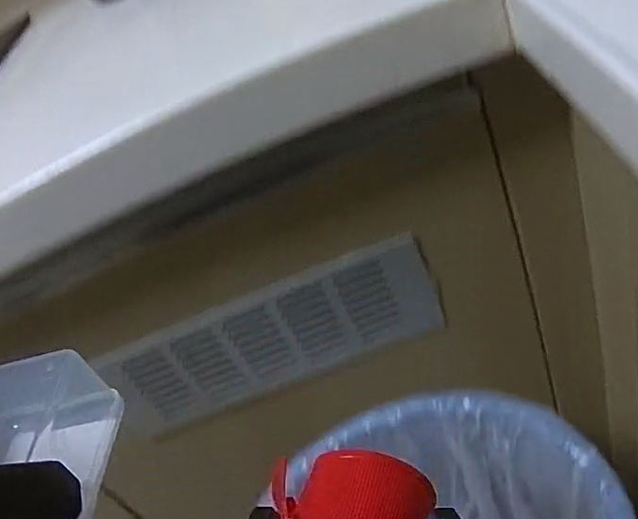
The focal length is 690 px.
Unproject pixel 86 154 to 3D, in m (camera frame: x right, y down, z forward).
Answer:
(-0.114, -0.053, 0.330)

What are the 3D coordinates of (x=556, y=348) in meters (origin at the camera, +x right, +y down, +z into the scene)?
(0.171, 0.061, 0.486)

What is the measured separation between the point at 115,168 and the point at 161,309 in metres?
0.112

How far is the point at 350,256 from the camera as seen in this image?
1.360ft

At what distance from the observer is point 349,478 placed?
140mm

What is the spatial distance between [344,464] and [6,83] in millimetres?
511

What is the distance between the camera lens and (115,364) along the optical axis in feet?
1.438

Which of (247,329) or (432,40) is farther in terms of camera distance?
(247,329)

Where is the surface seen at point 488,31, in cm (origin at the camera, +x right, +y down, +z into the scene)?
(7.8, -10.8, 31.2)

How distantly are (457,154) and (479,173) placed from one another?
0.019 m

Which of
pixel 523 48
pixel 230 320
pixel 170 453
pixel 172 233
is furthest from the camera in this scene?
pixel 170 453

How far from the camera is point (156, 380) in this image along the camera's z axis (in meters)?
0.452

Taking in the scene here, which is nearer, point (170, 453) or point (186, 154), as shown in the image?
point (186, 154)

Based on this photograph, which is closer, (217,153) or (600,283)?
(217,153)

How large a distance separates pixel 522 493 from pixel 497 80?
0.264 metres

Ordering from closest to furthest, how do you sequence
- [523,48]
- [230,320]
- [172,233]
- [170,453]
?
[523,48] < [172,233] < [230,320] < [170,453]

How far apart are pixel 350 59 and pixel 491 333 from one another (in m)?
0.234

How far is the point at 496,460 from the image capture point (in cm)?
43.5

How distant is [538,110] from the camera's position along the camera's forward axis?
369 millimetres

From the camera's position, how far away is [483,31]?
0.313 meters

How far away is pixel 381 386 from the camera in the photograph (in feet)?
1.600

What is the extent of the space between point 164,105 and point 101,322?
0.499 feet

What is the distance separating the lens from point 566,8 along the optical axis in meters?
0.256
